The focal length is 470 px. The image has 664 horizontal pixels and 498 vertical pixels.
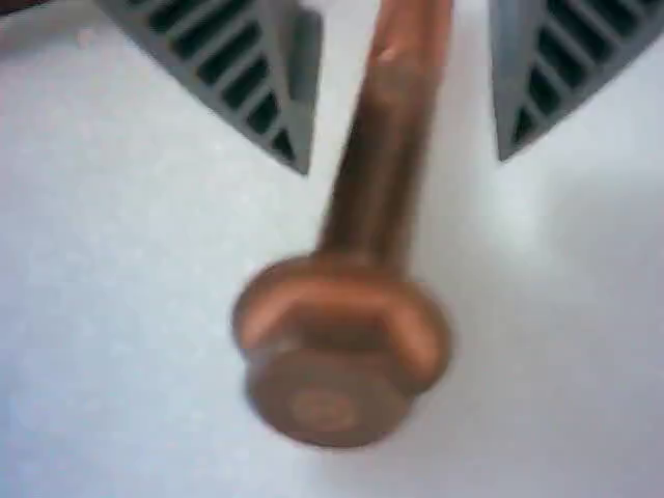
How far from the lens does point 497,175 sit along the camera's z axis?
12.0cm

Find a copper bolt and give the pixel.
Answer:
(362, 244)

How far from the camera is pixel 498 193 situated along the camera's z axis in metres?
0.12
